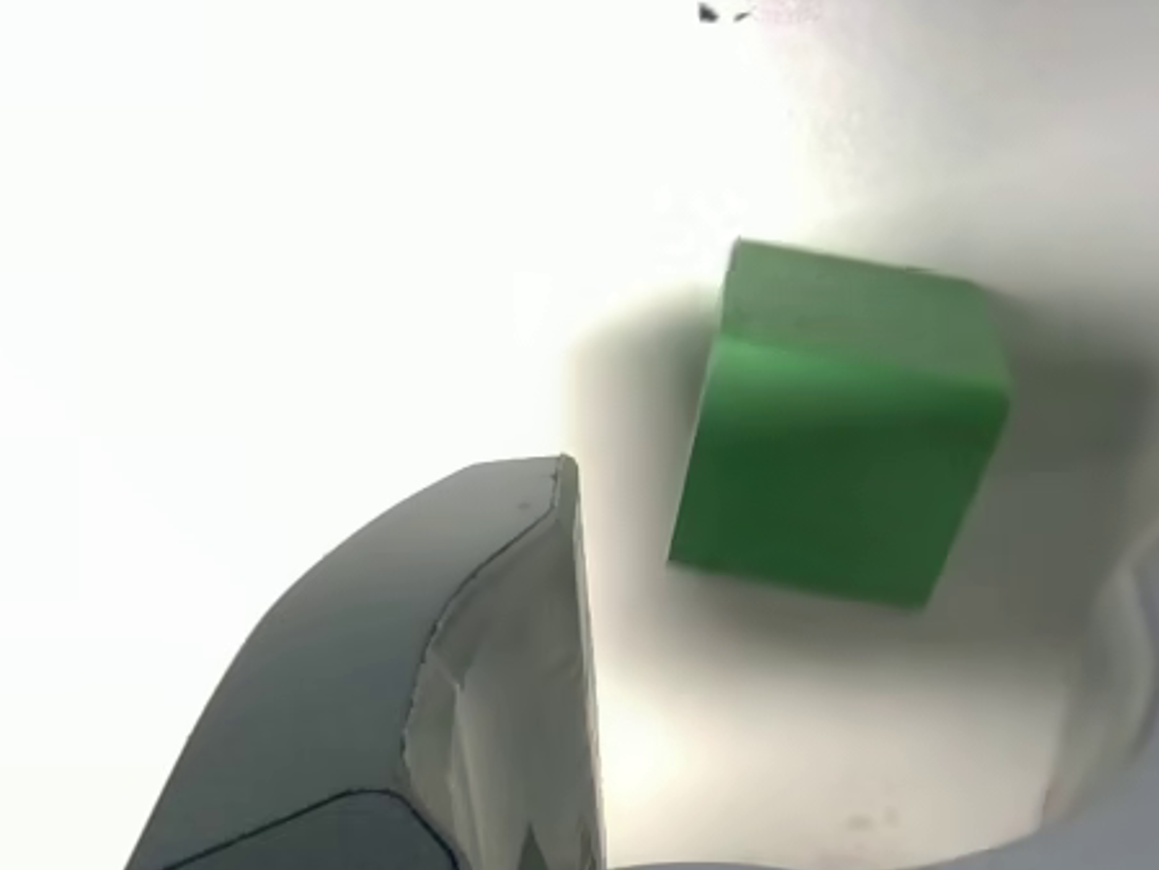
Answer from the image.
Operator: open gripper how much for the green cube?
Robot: 3.9 cm
